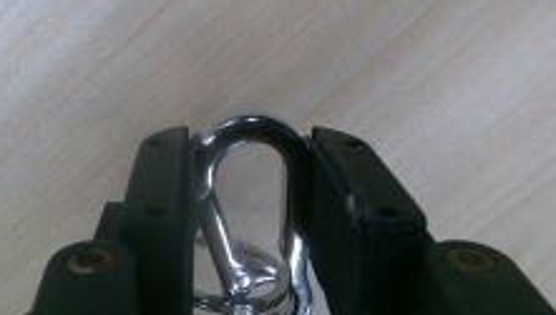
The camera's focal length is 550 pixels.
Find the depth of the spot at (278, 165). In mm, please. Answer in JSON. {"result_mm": 146}
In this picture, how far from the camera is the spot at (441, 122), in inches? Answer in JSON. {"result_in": 6.2}
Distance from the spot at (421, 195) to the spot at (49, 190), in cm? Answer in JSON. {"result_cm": 10.3}
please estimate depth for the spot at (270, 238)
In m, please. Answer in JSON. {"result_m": 0.149}
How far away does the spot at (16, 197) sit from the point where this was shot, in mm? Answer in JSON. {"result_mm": 134}
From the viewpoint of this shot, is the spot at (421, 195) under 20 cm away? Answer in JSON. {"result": true}
